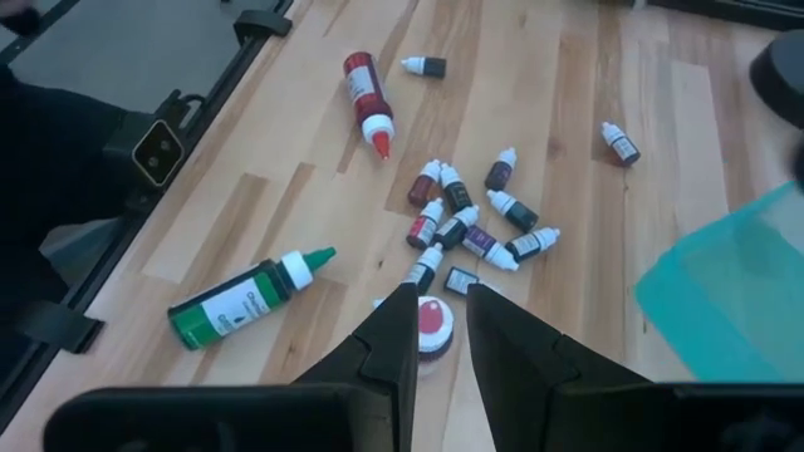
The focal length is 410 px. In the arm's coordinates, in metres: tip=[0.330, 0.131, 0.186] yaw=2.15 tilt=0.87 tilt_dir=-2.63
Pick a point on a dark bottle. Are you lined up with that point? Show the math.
Dark bottle: at (454, 186)
Spot straight below the gripper: (396, 396)
Offset right in the image ~ 0.047 m
Offset up in the image ~ 0.167 m
Image right, in the arm's axes = (cos(yaw), sin(yaw)) = (cos(2.15), sin(2.15)) = (-0.547, 0.837)
Image up, in the arm's axes = (-sin(yaw), cos(yaw)) = (-0.837, -0.547)
Move = offset right * image right + offset up * image up = 0.047 * (-0.547, 0.837) + 0.167 * (-0.837, -0.547) = (-0.165, -0.052) m
Goal = tip + move = (0.330, 0.131) + (-0.165, -0.052) = (0.165, 0.079) m
Length of the move = sqrt((-0.165)**2 + (-0.052)**2) = 0.173 m
Lined up (within 0.02 m)? 0.173 >= 0.02, so no
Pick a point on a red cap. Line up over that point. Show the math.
Red cap: at (381, 139)
Spot straight below the gripper: (396, 396)
Offset right in the image ~ -0.017 m
Offset up in the image ~ 0.210 m
Image right, in the arm's axes = (cos(yaw), sin(yaw)) = (cos(2.15), sin(2.15)) = (-0.547, 0.837)
Image up, in the arm's axes = (-sin(yaw), cos(yaw)) = (-0.837, -0.547)
Move = offset right * image right + offset up * image up = -0.017 * (-0.547, 0.837) + 0.210 * (-0.837, -0.547) = (-0.166, -0.129) m
Goal = tip + move = (0.330, 0.131) + (-0.166, -0.129) = (0.164, 0.002) m
Length of the move = sqrt((-0.166)**2 + (-0.129)**2) = 0.210 m
Lined up to begin with (within 0.02 m)? 0.210 >= 0.02, so no
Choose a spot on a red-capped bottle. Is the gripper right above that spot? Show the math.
Red-capped bottle: at (367, 92)
Spot straight below the gripper: (396, 396)
Offset right in the image ~ -0.031 m
Offset up in the image ~ 0.256 m
Image right, in the arm's axes = (cos(yaw), sin(yaw)) = (cos(2.15), sin(2.15)) = (-0.547, 0.837)
Image up, in the arm's axes = (-sin(yaw), cos(yaw)) = (-0.837, -0.547)
Move = offset right * image right + offset up * image up = -0.031 * (-0.547, 0.837) + 0.256 * (-0.837, -0.547) = (-0.197, -0.166) m
Goal = tip + move = (0.330, 0.131) + (-0.197, -0.166) = (0.133, -0.035) m
Length of the move = sqrt((-0.197)**2 + (-0.166)**2) = 0.258 m
Lined up (within 0.02 m)? 0.258 >= 0.02, so no
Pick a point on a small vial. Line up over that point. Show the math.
Small vial: at (511, 209)
Spot straight below the gripper: (396, 396)
Offset right in the image ~ 0.094 m
Offset up in the image ~ 0.146 m
Image right, in the arm's axes = (cos(yaw), sin(yaw)) = (cos(2.15), sin(2.15)) = (-0.547, 0.837)
Image up, in the arm's axes = (-sin(yaw), cos(yaw)) = (-0.837, -0.547)
Move = offset right * image right + offset up * image up = 0.094 * (-0.547, 0.837) + 0.146 * (-0.837, -0.547) = (-0.174, -0.001) m
Goal = tip + move = (0.330, 0.131) + (-0.174, -0.001) = (0.156, 0.130) m
Length of the move = sqrt((-0.174)**2 + (-0.001)**2) = 0.174 m
Lined up to begin with (within 0.02 m)? 0.174 >= 0.02, so no
